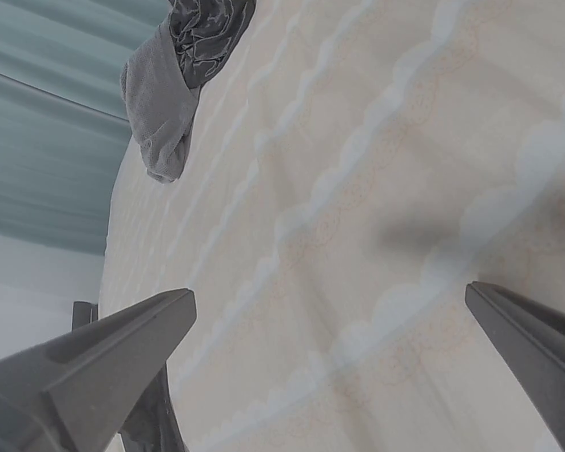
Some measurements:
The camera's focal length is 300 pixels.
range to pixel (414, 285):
11.5 cm
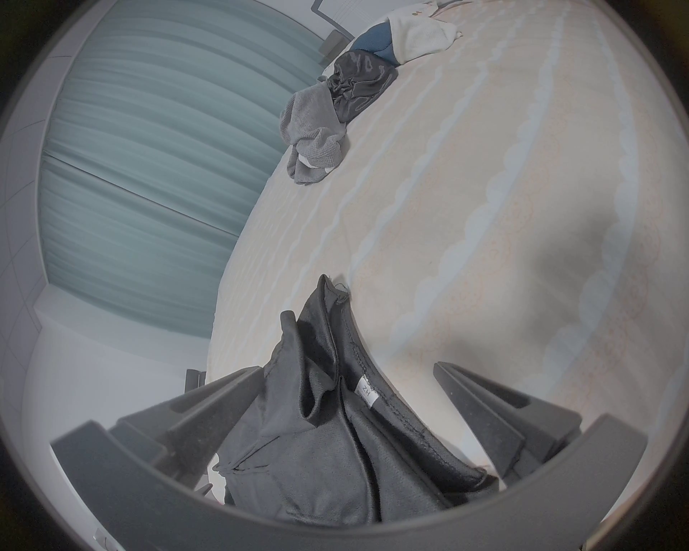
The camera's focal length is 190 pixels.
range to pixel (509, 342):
6.8 cm
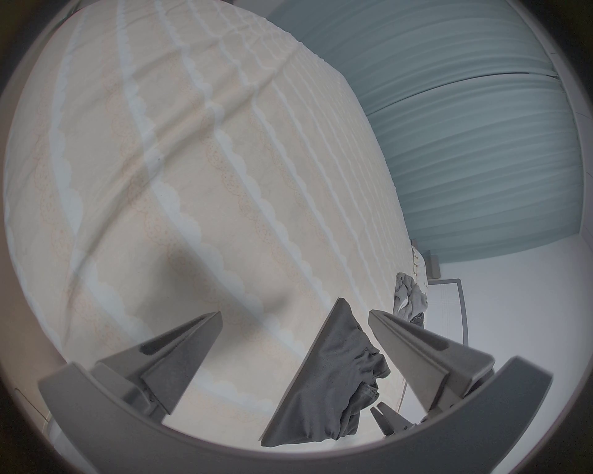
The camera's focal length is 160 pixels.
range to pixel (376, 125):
109.4 cm
